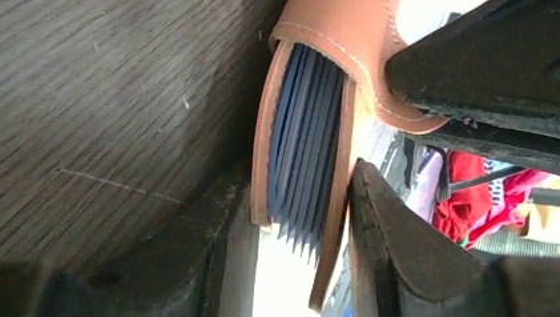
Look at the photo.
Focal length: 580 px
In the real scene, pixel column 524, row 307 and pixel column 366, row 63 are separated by 0.09 meters, point to point.
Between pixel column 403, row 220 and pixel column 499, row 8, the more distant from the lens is pixel column 499, row 8.
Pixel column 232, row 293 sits 0.10 meters from the camera.
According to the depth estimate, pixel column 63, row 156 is 0.09 meters from the camera.
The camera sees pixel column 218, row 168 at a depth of 0.14 meters.
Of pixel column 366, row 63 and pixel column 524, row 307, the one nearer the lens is pixel column 524, row 307.
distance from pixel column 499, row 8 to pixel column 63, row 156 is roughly 0.10 meters
